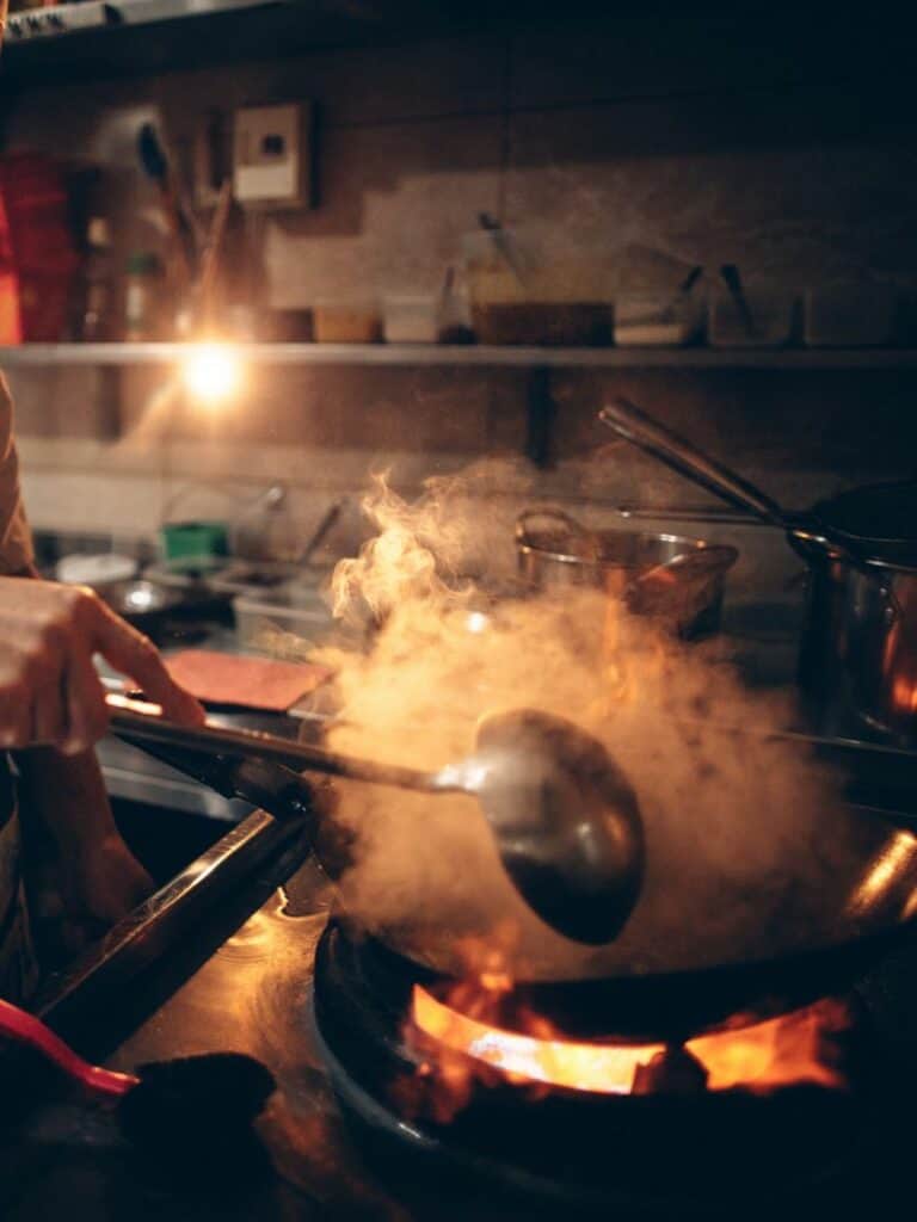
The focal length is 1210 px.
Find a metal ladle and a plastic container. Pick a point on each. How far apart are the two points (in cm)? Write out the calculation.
Metal ladle: pixel (517, 801), depth ≈ 72.3 cm
Plastic container: pixel (535, 294), depth ≈ 126.4 cm
Offset in the image plane ≈ 44.8 cm
Depth offset = 126.4 - 72.3 = 54.1 cm
Straight-line distance = √(offset in the image plane² + depth offset²) = √(44.8² + 54.1²) = 70.2 cm
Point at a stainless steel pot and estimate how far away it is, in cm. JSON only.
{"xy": [628, 568], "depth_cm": 108.5}
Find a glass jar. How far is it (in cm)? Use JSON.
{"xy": [145, 297], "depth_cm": 152.9}
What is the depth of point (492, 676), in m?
1.082
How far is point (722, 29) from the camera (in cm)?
130.7
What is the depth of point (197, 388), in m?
1.638
